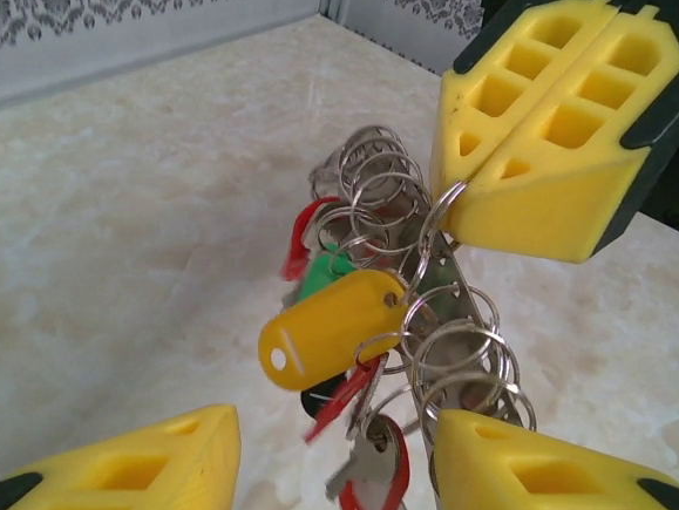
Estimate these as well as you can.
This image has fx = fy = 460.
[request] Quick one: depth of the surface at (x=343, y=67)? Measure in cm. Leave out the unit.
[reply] 63.9
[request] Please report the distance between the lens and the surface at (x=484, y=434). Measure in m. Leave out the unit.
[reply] 0.080
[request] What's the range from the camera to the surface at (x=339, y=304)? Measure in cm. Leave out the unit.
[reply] 12.2
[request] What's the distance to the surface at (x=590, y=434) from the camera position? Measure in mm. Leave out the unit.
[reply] 327
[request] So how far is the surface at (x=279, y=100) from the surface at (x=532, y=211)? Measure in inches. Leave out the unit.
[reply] 19.3
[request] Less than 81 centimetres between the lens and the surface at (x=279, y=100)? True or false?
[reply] true
